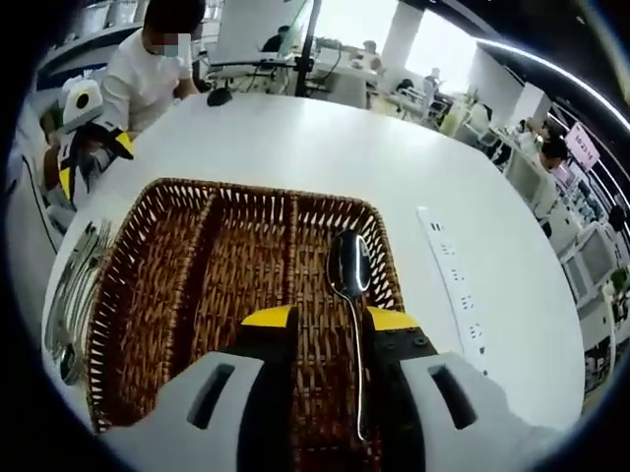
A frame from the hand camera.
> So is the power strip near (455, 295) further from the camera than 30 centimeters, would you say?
nope
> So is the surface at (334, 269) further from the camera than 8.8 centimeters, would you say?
yep
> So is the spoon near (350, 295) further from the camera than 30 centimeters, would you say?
nope
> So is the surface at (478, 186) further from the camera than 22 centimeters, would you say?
yep
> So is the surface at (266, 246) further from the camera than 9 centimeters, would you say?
yep
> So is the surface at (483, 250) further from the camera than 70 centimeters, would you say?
nope
